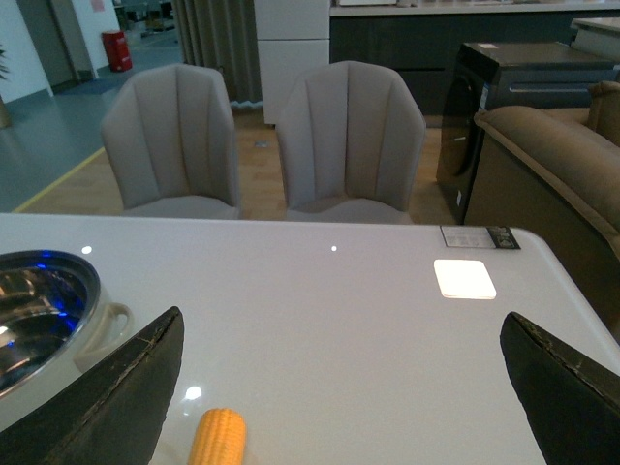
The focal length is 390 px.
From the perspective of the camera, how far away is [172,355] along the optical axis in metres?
0.092

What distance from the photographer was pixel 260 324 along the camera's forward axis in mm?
578

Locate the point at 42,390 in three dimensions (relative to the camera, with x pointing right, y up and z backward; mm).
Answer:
(-229, -132, -327)

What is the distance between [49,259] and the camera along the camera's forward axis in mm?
461

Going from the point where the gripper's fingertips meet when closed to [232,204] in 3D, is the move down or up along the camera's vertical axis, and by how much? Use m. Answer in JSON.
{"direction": "up", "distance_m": 0.137}

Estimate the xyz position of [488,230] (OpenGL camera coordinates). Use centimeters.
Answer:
(36.5, 1.4, -78.6)

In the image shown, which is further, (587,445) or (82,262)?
(82,262)

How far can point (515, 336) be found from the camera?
0.310 ft

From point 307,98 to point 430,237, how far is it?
64.2 cm

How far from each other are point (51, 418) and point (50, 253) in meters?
0.485

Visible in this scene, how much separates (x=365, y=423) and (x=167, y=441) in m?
0.220

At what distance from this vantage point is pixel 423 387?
483mm

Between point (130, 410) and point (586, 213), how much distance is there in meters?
1.261

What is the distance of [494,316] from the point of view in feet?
1.936

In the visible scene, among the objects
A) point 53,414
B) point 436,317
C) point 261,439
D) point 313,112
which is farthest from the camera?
point 313,112

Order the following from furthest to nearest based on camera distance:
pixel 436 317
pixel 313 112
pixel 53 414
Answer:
pixel 313 112 > pixel 436 317 > pixel 53 414

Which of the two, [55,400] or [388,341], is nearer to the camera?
[55,400]

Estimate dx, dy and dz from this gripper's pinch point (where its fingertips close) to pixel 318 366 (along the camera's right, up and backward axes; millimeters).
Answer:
(3, -149, -409)

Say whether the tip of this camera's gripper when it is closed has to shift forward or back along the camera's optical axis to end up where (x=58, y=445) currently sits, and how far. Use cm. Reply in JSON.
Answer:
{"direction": "back", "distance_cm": 4.2}

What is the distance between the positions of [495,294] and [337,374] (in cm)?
31.1

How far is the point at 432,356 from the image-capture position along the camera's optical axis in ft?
1.718

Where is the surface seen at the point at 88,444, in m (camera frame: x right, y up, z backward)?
(-0.037, -0.035, -0.064)

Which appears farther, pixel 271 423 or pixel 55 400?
pixel 271 423

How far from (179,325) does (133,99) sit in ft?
4.361

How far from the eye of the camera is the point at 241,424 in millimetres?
386

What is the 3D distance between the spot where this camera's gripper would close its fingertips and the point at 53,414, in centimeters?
6.3

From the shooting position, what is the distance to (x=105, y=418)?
68mm
